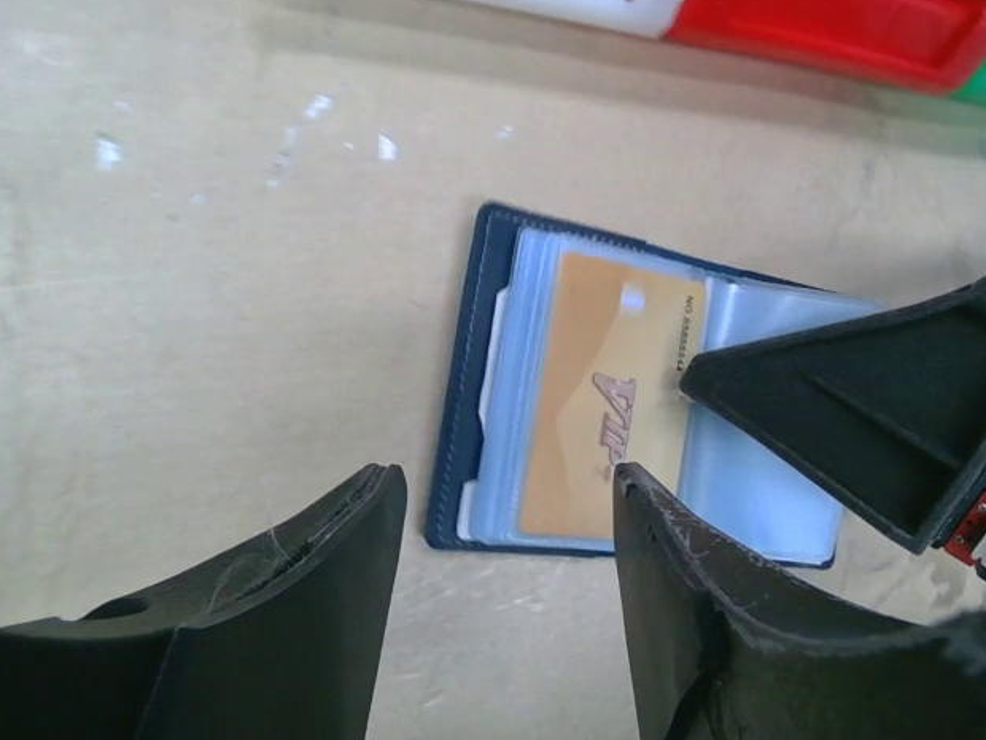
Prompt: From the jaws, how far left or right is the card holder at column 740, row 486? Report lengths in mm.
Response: 77 to the right

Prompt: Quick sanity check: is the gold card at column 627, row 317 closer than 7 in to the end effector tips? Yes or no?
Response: Yes

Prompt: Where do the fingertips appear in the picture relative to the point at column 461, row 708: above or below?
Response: Above

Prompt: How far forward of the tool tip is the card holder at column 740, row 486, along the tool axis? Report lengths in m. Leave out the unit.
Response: 0.047

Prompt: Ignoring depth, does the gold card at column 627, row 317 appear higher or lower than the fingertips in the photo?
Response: Higher

